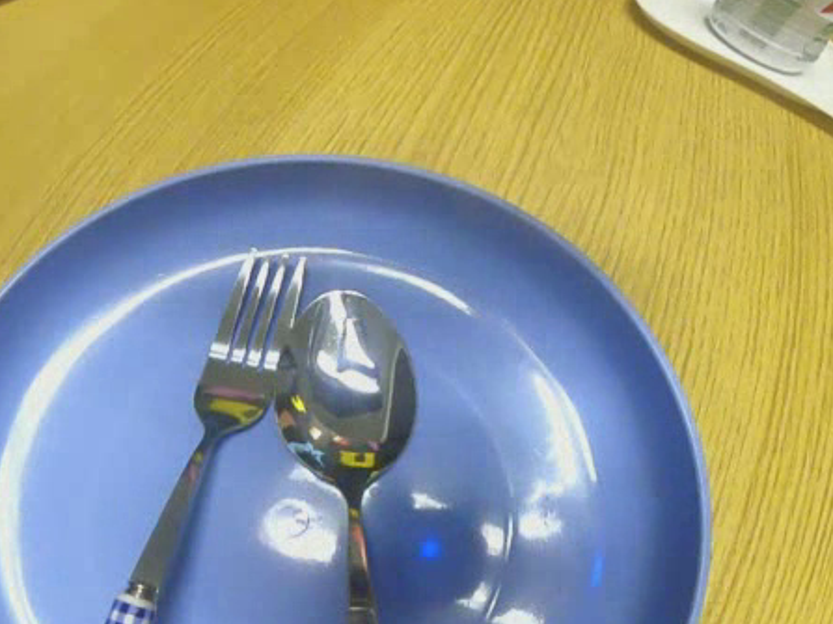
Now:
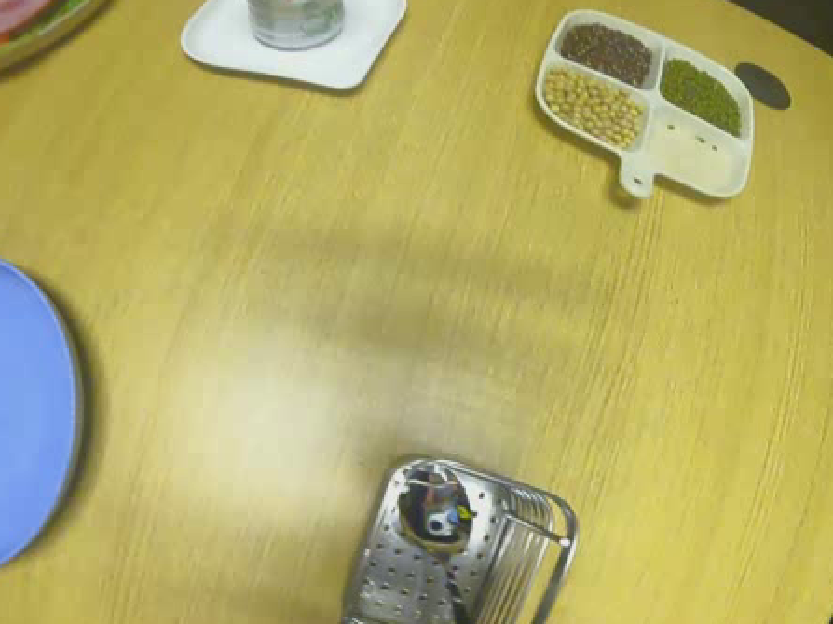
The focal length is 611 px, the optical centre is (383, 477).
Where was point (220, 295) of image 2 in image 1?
[828, 369]
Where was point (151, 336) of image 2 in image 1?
[746, 416]
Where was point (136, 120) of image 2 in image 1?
[614, 78]
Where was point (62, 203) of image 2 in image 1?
[529, 152]
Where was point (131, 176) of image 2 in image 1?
[644, 148]
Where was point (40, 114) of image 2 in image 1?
[432, 29]
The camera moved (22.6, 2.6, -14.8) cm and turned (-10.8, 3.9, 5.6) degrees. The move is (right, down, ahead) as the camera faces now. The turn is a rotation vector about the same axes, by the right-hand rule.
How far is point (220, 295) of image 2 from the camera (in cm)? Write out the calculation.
Same point in image 1: (828, 369)
Lens distortion: too large to triangulate
Estimated depth ≈ 31.5 cm
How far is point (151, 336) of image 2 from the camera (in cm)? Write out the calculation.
Same point in image 1: (746, 416)
Lens distortion: too large to triangulate
Estimated depth ≈ 31.4 cm
